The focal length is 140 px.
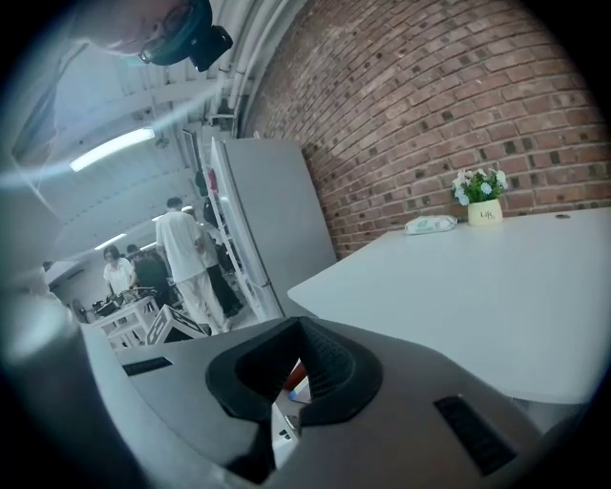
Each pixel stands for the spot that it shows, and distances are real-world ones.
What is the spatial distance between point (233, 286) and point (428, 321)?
248.7cm

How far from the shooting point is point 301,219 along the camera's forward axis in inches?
33.56

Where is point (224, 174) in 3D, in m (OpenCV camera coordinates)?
(-0.395, -0.352, 0.634)

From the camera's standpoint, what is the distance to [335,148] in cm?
74.7

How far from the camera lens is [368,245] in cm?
57.2

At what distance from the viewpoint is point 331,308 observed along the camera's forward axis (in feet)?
0.892

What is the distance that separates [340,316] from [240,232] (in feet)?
2.011

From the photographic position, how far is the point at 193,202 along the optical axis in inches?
138.68

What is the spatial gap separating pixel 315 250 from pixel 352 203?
0.362 meters

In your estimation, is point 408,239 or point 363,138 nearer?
point 408,239

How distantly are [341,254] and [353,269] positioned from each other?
2.071 ft

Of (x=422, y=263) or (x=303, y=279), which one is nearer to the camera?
(x=422, y=263)

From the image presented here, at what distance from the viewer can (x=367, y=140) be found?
23.11 inches

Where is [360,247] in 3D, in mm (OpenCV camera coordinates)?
(358, 24, 865)

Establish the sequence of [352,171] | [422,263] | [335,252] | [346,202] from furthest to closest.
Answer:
[335,252], [346,202], [352,171], [422,263]

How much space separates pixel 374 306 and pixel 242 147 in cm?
91.7

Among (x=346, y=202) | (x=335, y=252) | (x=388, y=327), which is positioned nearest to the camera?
(x=388, y=327)

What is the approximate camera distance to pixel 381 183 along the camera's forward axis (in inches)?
24.54

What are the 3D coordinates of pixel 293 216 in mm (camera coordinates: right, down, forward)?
(-56, -161, 828)

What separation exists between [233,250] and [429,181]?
1.309 m

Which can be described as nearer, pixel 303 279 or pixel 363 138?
pixel 363 138

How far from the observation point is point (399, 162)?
51.4cm

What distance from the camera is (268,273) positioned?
0.733m
